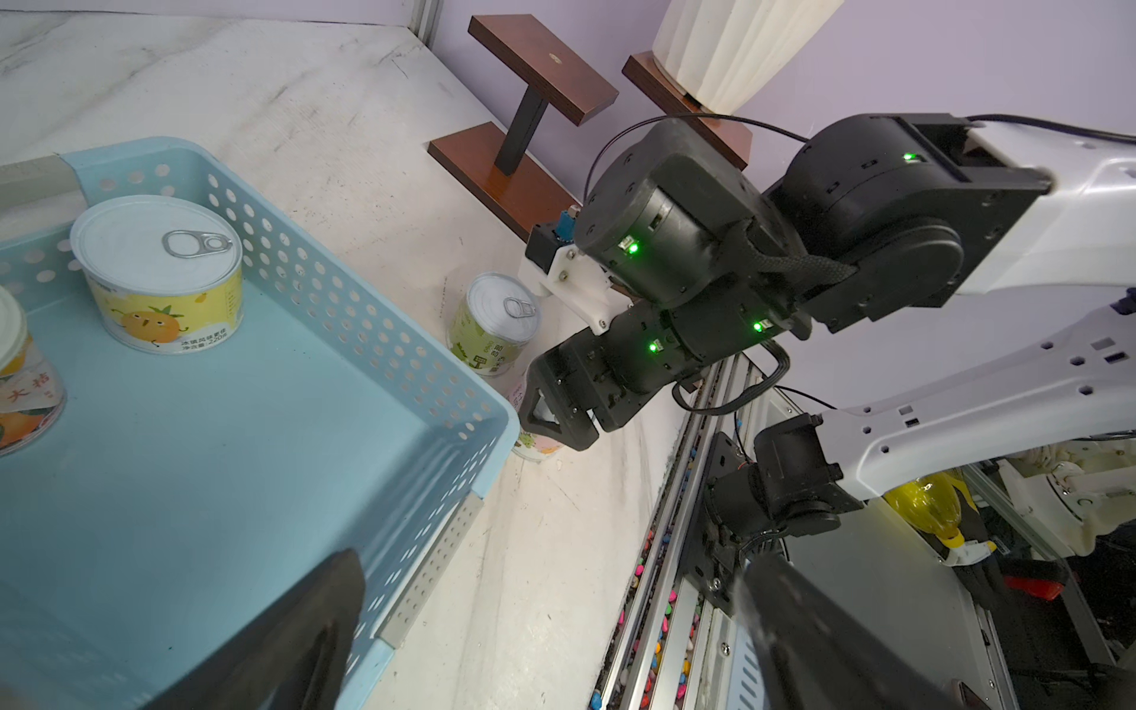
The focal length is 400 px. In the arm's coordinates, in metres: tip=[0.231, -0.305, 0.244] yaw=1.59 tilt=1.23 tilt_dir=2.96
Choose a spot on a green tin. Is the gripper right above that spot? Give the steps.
Green tin: pixel (494, 325)
Spot straight below the gripper: (379, 661)
Offset right in the picture ≈ 0.025 m
Offset up in the picture ≈ 0.223 m
Picture right, in the arm's axes = (cos(yaw), sin(yaw)) = (cos(1.59), sin(1.59)) = (-0.019, 1.000)
Picture up, in the arm's axes = (-sin(yaw), cos(yaw)) = (-1.000, -0.019)
Move = offset right * picture right + offset up * picture up = 0.025 * (-0.019, 1.000) + 0.223 * (-1.000, -0.019) = (-0.223, 0.021) m
New position = tip + move = (0.231, -0.305) + (-0.223, 0.021) = (0.008, -0.284) m
Distance to move = sqrt((-0.223)^2 + 0.021^2) = 0.224 m
Lined up (within 0.02 m)? 0.224 >= 0.02, so no
